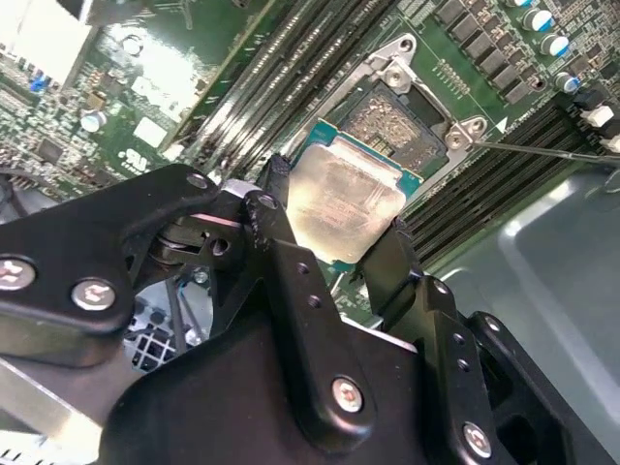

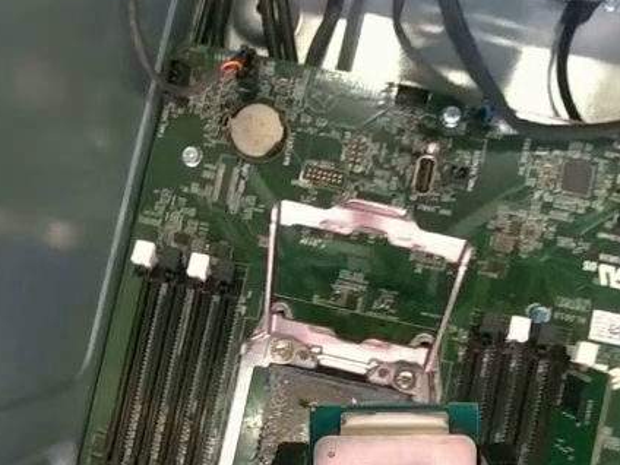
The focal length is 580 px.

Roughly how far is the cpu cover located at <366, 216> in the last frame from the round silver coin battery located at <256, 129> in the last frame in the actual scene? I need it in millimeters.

52

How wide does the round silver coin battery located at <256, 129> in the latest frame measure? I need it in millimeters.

21

